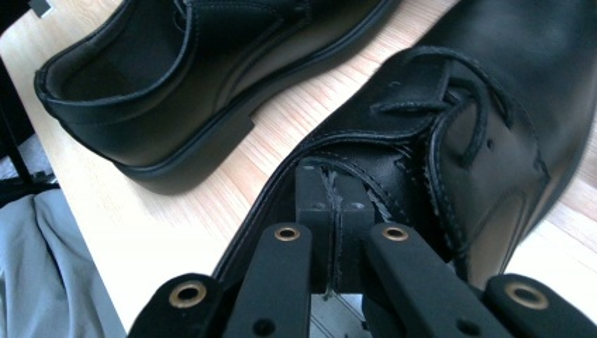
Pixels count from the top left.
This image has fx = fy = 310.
Query: What depth would a depth sensor at the camera report for the spot at <86, 228>, in inches? No need to be exact.
Result: 9 inches.
Query: What's the camera's distance to the spot at <107, 64>, in inches? No need to be exact.
Result: 8 inches.
Query: In terms of distance to the camera, which is greater: the spot at <233, 65> or the spot at <54, 295>?
Result: The spot at <54, 295>.
